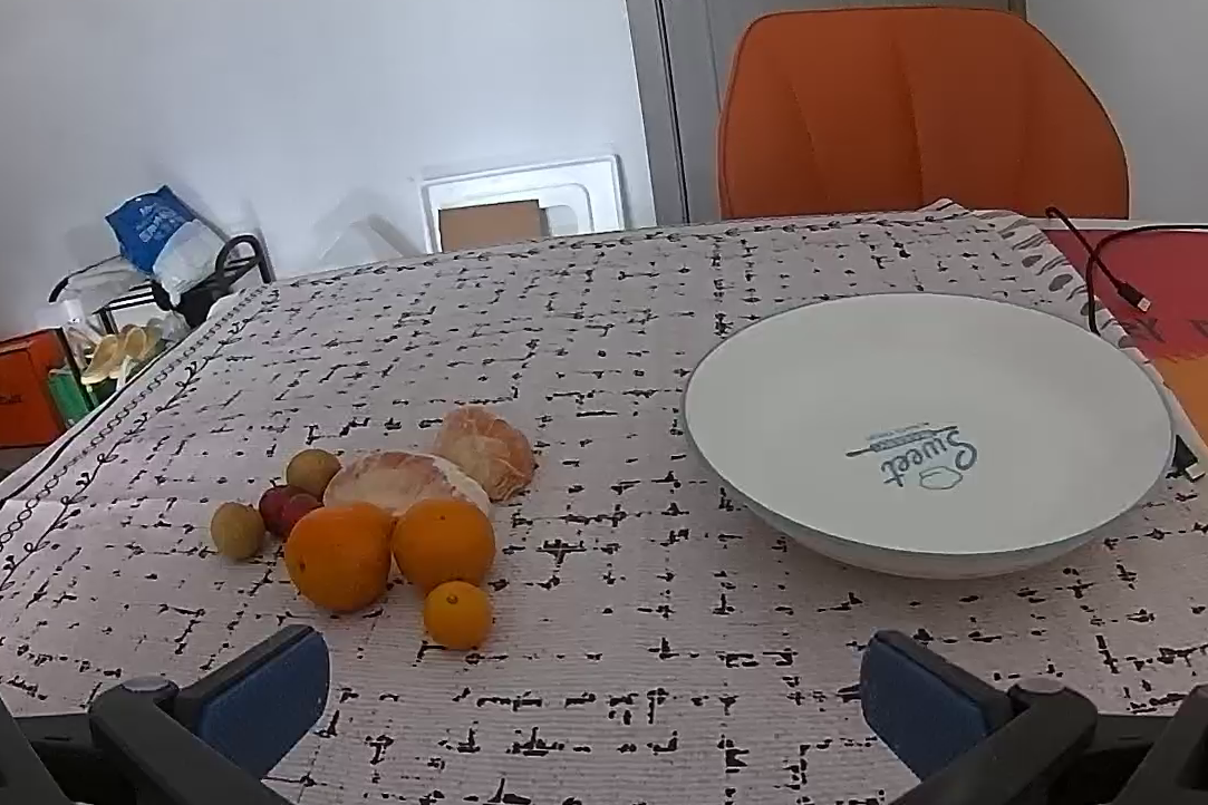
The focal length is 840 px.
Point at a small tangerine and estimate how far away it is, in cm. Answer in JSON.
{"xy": [456, 614], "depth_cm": 28.6}
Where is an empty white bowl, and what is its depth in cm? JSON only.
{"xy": [930, 430], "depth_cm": 35.2}
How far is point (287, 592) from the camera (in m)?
0.333
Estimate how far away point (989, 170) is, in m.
0.827
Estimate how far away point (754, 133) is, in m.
0.799
